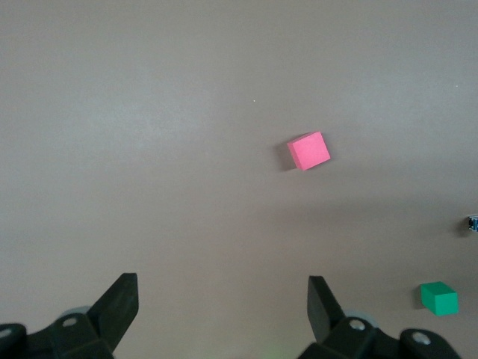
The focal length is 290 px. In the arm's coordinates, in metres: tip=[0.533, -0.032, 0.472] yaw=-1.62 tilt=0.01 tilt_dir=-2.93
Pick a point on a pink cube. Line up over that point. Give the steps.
Pink cube: pixel (308, 149)
Where the gripper would land: (236, 189)
Gap right in the picture ≈ 0.144 m
Gap up in the picture ≈ 0.084 m
Picture right, in the arm's axes = (cos(yaw), sin(yaw)) = (cos(-1.62), sin(-1.62)) = (-0.049, -0.999)
Picture up, in the arm's axes = (-sin(yaw), cos(yaw)) = (0.999, -0.049)
Move = gap right × picture right + gap up × picture up = 0.144 × (-0.049, -0.999) + 0.084 × (0.999, -0.049) = (0.077, -0.148) m
New position = tip + move = (0.533, -0.032) + (0.077, -0.148) = (0.610, -0.180) m
Distance to move = √(0.077² + (-0.148)²) = 0.167 m
Lined up before moving (within 0.02 m)? 0.167 ≥ 0.02, so no
